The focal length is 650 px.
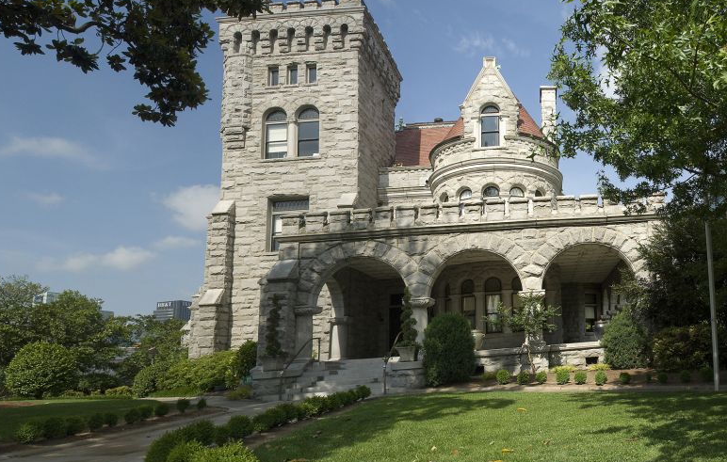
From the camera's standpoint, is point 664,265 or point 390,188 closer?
point 664,265

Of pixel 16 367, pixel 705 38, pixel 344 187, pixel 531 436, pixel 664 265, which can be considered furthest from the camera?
pixel 344 187

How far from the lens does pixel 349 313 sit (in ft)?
94.9

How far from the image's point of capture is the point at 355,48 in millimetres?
33614

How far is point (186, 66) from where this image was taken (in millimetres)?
9533

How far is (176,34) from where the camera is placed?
30.9 feet

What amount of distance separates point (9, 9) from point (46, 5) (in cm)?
48

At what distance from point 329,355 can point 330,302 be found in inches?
95.6

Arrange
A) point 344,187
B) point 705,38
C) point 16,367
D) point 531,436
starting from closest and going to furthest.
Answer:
1. point 705,38
2. point 531,436
3. point 16,367
4. point 344,187

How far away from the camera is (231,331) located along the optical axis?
3038 centimetres

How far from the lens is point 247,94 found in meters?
33.7

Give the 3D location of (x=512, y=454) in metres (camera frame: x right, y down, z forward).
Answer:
(1.92, 2.89, 8.40)

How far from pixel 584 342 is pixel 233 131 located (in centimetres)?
1961

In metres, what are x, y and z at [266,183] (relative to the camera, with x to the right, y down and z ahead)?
(-4.87, -2.42, 32.45)

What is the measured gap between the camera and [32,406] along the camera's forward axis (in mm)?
20302

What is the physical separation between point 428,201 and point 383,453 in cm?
2501

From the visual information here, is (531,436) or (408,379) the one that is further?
(408,379)

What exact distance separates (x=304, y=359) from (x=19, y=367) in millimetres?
12774

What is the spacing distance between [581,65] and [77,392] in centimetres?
2645

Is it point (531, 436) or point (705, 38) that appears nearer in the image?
point (705, 38)

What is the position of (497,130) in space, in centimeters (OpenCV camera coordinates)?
(621, -468, 3047)

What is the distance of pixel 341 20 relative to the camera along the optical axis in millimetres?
33666

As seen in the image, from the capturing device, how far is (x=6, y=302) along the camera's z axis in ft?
122
